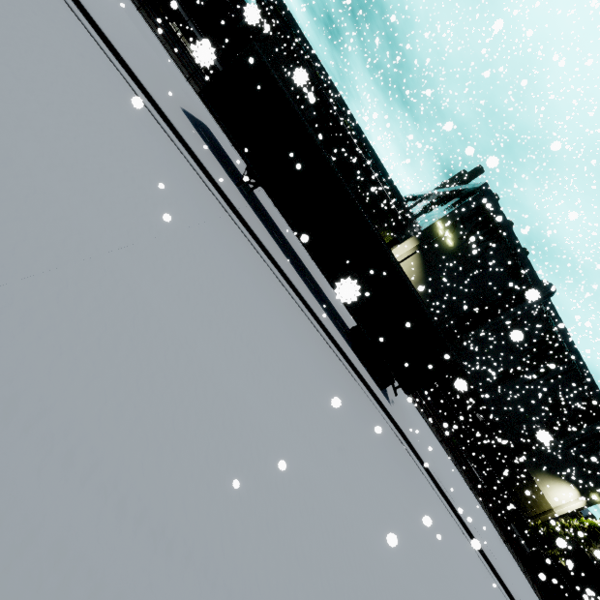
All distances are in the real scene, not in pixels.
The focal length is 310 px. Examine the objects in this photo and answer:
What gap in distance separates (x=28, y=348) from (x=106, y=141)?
518 centimetres

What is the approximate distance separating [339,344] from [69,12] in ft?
42.8

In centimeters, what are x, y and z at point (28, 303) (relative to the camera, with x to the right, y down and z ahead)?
(-269, 3, 310)

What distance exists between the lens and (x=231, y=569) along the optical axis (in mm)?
3334

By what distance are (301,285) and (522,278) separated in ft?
97.1

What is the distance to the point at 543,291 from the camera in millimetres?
30260

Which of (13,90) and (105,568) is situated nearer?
(105,568)

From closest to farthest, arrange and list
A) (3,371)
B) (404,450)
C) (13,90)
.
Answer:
(3,371) < (13,90) < (404,450)

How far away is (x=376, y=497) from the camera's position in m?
7.68

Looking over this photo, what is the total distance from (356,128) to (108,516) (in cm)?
4209

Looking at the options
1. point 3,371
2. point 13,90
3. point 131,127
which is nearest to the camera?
point 3,371

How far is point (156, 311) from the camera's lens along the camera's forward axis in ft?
15.2

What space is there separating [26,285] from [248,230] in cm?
823

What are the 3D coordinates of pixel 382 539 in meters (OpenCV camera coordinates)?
(1.79, 5.18, 6.69)

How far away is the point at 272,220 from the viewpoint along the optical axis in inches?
600

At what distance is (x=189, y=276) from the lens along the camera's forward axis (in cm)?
603

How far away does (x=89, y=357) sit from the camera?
132 inches

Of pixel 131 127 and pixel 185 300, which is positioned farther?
pixel 131 127

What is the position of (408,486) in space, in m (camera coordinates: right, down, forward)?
(3.72, 6.35, 10.53)

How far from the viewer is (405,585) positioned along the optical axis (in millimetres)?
6388

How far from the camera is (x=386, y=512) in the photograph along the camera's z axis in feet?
25.3

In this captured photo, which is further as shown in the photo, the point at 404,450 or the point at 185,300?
the point at 404,450

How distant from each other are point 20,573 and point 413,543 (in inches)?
351
